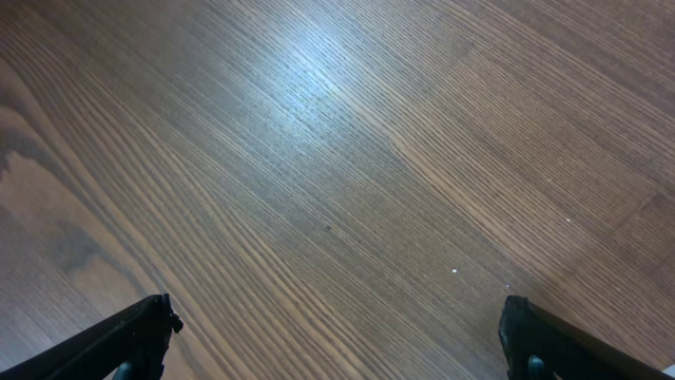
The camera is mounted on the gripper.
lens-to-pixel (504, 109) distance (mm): 254
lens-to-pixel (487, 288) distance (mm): 252
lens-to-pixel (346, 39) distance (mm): 275
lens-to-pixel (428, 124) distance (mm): 262
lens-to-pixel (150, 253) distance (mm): 294
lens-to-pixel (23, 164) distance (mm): 317
